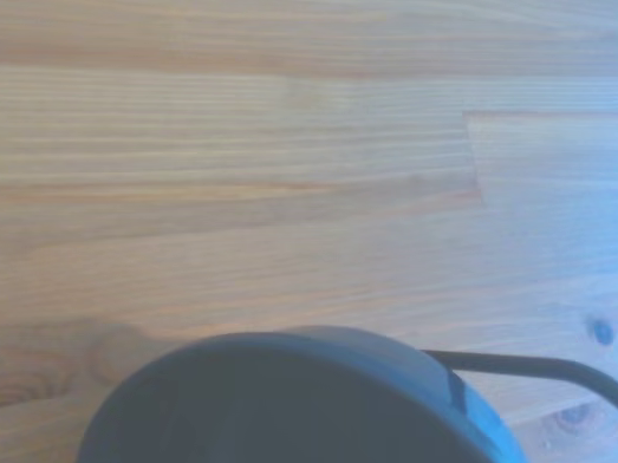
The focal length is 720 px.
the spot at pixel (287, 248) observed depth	27 cm
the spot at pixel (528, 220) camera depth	34 cm
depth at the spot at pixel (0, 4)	24 cm
